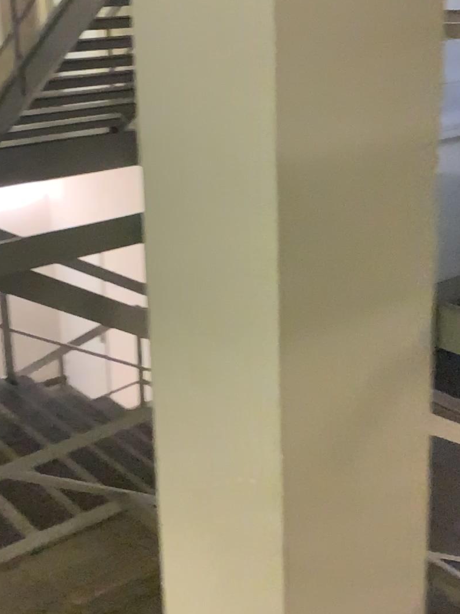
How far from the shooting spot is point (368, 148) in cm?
147

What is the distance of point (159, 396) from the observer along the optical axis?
1726 mm

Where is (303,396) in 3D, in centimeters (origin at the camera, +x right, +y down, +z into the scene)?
(12, 14, 152)

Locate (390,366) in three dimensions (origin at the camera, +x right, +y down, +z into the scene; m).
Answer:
(0.28, 0.10, 1.63)

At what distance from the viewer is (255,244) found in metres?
1.45

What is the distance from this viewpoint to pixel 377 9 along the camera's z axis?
1.40 m

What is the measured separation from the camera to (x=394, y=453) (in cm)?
170

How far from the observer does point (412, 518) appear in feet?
5.84

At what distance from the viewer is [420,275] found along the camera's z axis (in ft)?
5.22

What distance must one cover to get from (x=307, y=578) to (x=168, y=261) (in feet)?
1.94

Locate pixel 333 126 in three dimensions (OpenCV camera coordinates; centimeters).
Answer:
(16, -28, 143)

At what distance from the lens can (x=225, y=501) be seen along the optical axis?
1651 mm

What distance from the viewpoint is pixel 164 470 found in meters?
1.77
